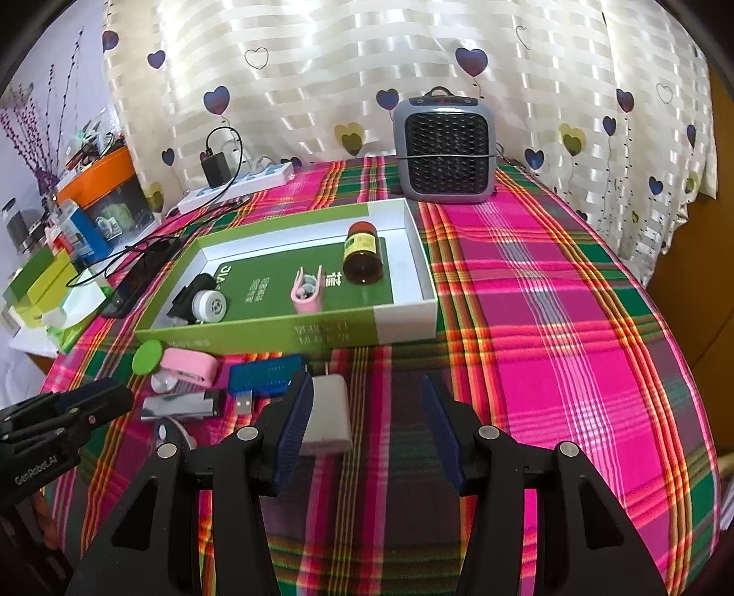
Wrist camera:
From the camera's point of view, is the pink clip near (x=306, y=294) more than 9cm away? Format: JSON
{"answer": true}
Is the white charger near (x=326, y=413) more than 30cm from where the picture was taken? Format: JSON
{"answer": false}
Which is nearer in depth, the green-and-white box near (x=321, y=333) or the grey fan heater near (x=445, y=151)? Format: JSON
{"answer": "green-and-white box"}
